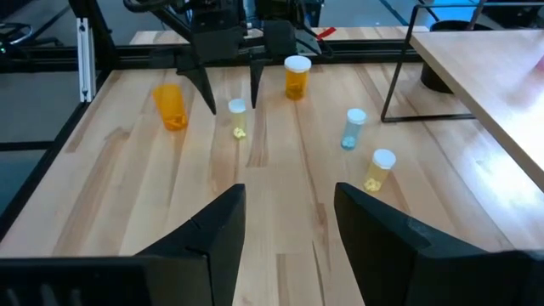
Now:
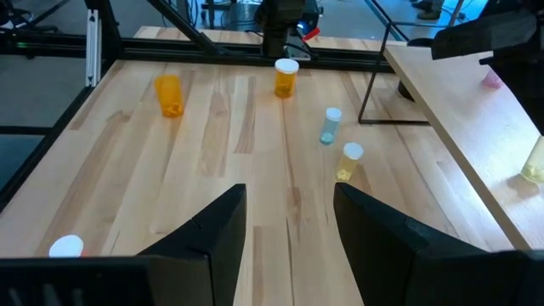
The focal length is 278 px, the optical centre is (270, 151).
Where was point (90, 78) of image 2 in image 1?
[85, 93]
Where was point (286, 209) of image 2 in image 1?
[311, 231]
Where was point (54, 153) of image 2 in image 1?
[49, 181]
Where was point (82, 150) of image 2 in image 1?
[79, 176]
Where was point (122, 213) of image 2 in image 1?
[126, 248]
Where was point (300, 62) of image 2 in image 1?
[311, 58]
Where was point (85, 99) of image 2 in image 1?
[81, 116]
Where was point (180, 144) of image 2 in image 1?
[186, 161]
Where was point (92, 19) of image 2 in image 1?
[82, 28]
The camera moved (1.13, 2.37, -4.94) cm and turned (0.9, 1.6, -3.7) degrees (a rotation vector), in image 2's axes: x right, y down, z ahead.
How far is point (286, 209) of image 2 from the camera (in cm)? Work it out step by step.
Match in image 1: (311, 231)
Lens distortion: small
Without the rotation = (311, 231) rotated by (-0.9, -1.6, 3.7) degrees = (298, 238)
Disparity in y = 238 − 209 = 29 px
Pixels from centre = 238 − 151 = 87 px
Depth = (focal length × move down − pixels from centre × move ahead) / disparity = (278 × 2.37 − 87 × (-4.94)) / 29 = (658.86 − (-429.78)) / 29 = 1088.64 / 29 = 37.5 cm
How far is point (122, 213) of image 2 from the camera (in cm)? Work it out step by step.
Match in image 1: (126, 248)
Lens distortion: small
Without the rotation = (126, 248) rotated by (-0.9, -1.6, 3.7) degrees = (109, 244)
Disparity in y = 244 − 213 = 31 px
Pixels from centre = 244 − 151 = 93 px
Depth = (focal length × move down − pixels from centre × move ahead) / disparity = (278 × 2.37 − 93 × (-4.94)) / 31 = (658.86 − (-459.42)) / 31 = 1118.28 / 31 = 36.1 cm
